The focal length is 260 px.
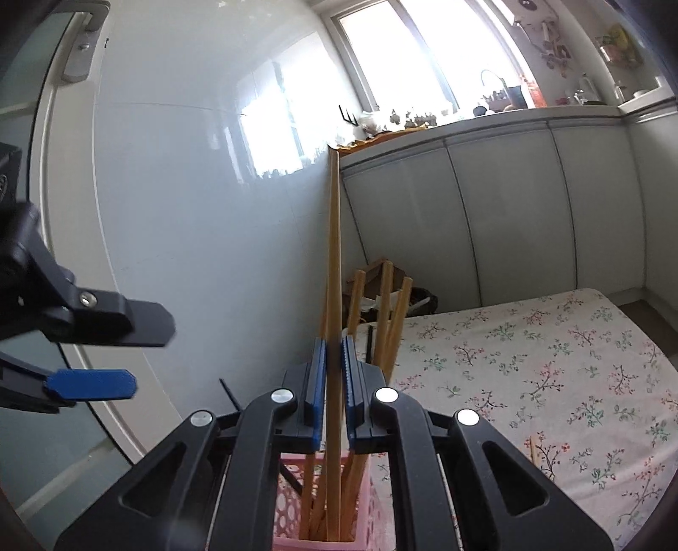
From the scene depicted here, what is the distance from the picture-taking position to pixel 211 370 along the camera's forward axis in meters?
0.390

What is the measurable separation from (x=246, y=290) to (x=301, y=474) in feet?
1.267

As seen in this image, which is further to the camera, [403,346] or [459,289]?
[459,289]

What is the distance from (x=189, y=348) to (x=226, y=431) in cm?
36.2

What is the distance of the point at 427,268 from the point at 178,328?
0.787m

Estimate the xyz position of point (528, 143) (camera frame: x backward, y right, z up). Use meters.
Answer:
(-0.581, 0.627, 0.444)

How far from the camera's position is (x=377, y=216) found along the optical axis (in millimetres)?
907

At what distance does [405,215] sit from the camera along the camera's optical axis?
85.9 cm

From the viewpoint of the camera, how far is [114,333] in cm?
6.4

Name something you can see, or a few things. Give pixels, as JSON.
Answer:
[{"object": "basket", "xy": [288, 509]}]

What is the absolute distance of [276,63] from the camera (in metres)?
0.658

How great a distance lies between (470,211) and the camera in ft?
2.472

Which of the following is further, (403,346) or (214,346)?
(403,346)

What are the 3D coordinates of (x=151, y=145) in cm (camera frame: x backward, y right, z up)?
(-32.0, -31.4, 23.2)

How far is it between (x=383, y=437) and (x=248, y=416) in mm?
40

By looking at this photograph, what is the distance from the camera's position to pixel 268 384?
19.35 inches

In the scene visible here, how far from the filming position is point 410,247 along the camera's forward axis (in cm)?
88.9
